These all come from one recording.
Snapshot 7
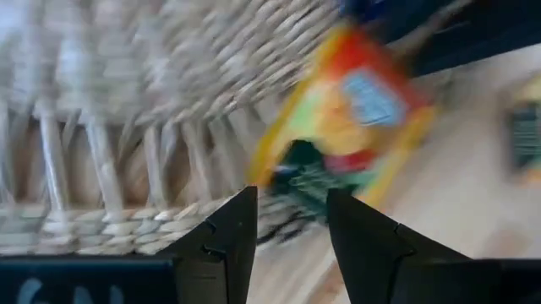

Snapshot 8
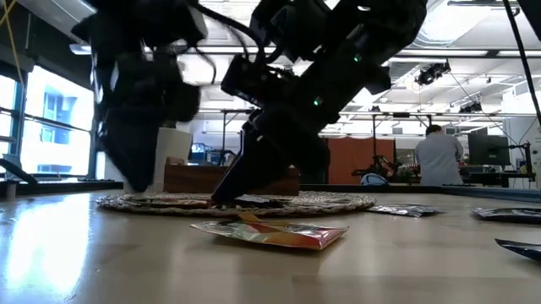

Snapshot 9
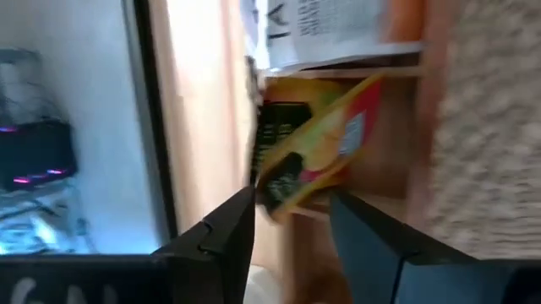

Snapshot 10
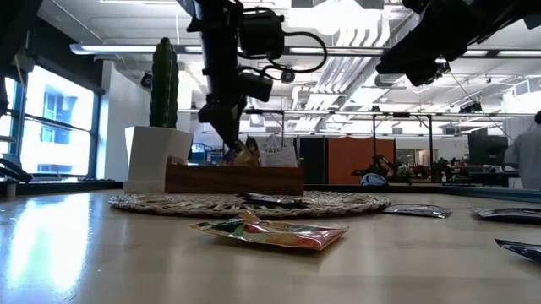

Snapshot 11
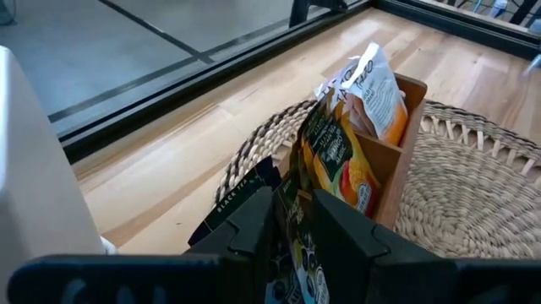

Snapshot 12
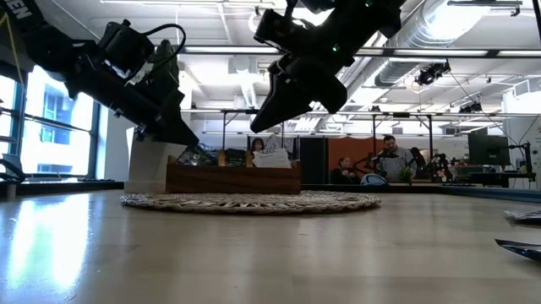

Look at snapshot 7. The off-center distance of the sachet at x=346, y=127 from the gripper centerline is two centimetres right.
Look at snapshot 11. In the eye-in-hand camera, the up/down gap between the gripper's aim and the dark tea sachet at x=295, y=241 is three centimetres down.
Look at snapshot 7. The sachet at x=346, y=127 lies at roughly twelve centimetres from the camera.
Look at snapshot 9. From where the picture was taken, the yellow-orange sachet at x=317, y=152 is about twelve centimetres away.
